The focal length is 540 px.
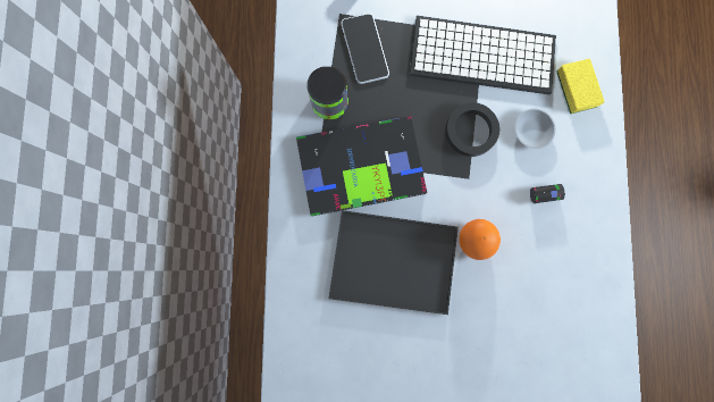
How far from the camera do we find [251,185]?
188.5 centimetres

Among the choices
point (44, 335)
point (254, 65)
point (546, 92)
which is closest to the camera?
point (44, 335)

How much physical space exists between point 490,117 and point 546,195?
193 millimetres

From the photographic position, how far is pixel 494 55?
1106mm

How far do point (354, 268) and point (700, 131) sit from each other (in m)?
1.585

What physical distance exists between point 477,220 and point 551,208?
17.8cm

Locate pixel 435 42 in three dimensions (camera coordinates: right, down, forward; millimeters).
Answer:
(164, -331, 1109)

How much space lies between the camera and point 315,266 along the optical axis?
3.495 feet

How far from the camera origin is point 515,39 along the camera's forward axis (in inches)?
43.62

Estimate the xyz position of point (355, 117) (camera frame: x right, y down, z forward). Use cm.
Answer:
(-0.2, -17.1, 110.3)

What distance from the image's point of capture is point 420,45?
1.105m

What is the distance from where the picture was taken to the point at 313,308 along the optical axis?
41.54 inches

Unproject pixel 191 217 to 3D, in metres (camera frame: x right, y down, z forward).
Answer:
(-0.414, 0.040, 1.383)

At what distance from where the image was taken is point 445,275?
1060mm

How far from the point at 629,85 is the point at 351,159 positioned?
1382 mm

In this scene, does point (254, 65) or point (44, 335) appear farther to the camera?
point (254, 65)

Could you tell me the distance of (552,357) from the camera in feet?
3.423

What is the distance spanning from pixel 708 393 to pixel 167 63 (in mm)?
1981

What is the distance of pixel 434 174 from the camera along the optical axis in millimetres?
1088

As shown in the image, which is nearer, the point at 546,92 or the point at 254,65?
the point at 546,92

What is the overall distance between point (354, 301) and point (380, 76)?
0.457m

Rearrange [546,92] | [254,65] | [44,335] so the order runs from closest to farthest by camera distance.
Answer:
[44,335], [546,92], [254,65]
